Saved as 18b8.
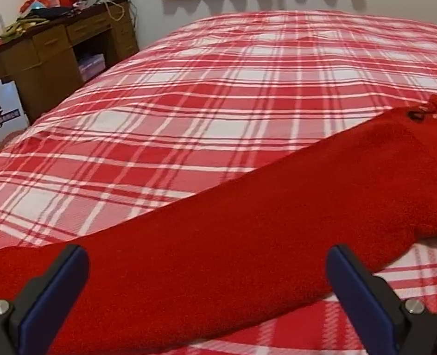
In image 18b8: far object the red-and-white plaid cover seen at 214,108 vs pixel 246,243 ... The red-and-white plaid cover seen at 214,108.
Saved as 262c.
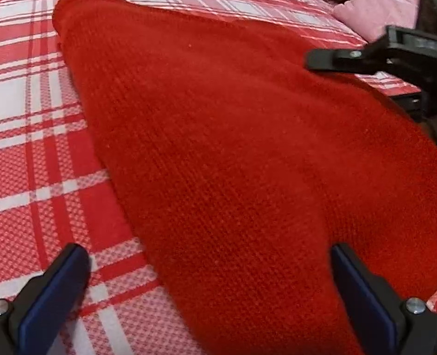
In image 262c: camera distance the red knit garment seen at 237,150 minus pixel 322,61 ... -2.9 inches.
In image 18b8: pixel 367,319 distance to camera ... 2.9 inches.
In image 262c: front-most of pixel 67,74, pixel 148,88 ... Pixel 148,88.
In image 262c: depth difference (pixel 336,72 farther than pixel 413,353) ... 5.3 inches.
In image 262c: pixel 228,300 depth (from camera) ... 3.3 inches.
